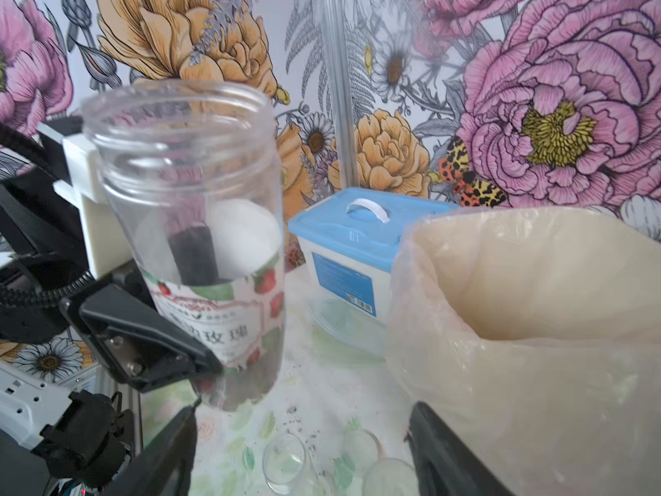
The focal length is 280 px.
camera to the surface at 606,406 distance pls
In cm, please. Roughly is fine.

About 20 centimeters

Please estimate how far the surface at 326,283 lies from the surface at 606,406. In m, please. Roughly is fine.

About 0.50 meters

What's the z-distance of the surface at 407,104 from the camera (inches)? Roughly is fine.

About 26 inches

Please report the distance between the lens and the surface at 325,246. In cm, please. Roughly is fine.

About 57 centimeters

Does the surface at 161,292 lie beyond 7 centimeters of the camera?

Yes

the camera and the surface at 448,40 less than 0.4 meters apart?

No

